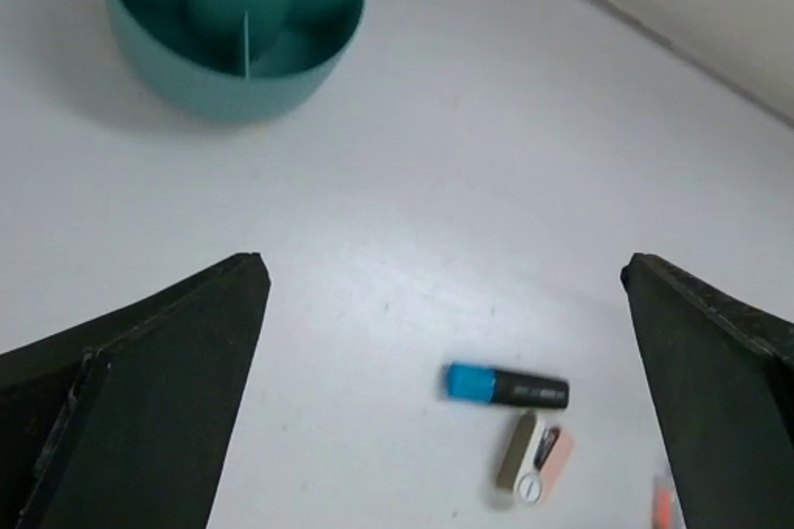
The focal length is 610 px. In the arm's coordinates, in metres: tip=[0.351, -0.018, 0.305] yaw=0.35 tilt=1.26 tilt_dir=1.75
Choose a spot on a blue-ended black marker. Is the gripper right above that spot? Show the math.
Blue-ended black marker: at (470, 383)
Going straight down, the gripper lands at: (255, 353)
Gap right in the image ≈ 0.150 m
Gap up in the image ≈ -0.018 m
Image right, in the arm's axes = (cos(yaw), sin(yaw)) = (cos(0.35), sin(0.35)) = (0.939, 0.343)
Image up, in the arm's axes = (-sin(yaw), cos(yaw)) = (-0.343, 0.939)
Move = gap right × image right + gap up × image up = 0.150 × (0.939, 0.343) + (-0.018) × (-0.343, 0.939) = (0.147, 0.035) m
New position = tip + move = (0.351, -0.018) + (0.147, 0.035) = (0.498, 0.017) m
Length of the move = √(0.147² + 0.035²) = 0.151 m
Lined up (within 0.02 m)? 0.151 ≥ 0.02, so no
